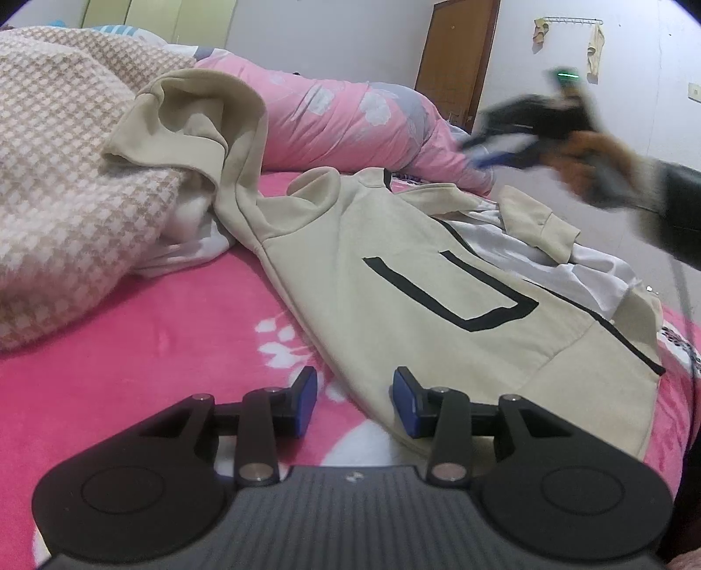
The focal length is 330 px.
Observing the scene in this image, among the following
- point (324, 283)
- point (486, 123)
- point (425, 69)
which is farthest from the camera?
point (425, 69)

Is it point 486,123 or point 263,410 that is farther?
point 486,123

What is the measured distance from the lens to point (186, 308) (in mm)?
195

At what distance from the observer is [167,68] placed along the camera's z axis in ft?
1.08

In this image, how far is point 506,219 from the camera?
531 millimetres

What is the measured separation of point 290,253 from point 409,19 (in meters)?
3.04

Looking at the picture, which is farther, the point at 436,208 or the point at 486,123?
the point at 436,208

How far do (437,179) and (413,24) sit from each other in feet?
7.70

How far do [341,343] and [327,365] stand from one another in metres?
0.01

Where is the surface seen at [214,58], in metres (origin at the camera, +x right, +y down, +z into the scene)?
(-0.271, -0.481, 0.486)

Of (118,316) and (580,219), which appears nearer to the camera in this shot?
(118,316)

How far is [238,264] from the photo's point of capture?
262 mm

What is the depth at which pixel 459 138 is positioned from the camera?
920 millimetres

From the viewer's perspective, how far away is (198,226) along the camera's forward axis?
240mm

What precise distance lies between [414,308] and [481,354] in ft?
0.20

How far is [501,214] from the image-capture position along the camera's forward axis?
544 millimetres

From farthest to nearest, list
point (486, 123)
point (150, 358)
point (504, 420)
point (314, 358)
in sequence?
point (486, 123)
point (314, 358)
point (150, 358)
point (504, 420)

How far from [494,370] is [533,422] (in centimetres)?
9.8

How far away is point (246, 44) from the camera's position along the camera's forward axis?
72.88 inches

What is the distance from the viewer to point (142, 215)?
0.583ft

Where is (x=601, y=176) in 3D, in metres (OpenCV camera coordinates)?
(0.255, -0.125, 0.244)

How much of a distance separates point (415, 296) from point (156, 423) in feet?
0.67

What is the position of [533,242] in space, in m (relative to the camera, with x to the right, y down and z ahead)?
(0.310, -0.095, 0.488)
